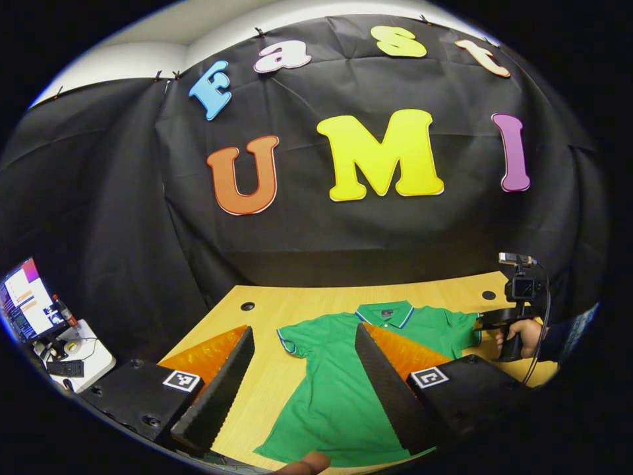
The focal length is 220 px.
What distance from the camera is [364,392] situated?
29.0 cm

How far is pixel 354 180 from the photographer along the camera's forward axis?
0.581m

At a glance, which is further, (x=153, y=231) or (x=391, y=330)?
(x=153, y=231)

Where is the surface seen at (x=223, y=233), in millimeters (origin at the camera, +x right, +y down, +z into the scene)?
(-347, -20, 733)

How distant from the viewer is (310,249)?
0.669 meters

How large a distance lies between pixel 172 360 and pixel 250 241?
659mm

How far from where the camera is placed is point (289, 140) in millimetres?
600

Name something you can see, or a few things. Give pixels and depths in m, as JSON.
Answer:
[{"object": "shirt", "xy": [342, 382], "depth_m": 0.323}]

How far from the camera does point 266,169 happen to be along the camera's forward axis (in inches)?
25.19

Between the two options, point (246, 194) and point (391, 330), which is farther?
point (246, 194)

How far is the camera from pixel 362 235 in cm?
61.9

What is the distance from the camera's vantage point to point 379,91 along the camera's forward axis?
0.472 m

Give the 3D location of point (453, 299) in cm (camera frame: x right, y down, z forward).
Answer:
(41.6, 20.7, 51.0)

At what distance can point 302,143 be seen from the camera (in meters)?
0.593

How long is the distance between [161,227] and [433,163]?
40.07 inches

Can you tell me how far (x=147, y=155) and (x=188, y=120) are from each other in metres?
0.244

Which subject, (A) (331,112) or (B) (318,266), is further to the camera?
(B) (318,266)

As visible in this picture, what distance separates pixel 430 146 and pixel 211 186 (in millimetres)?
756
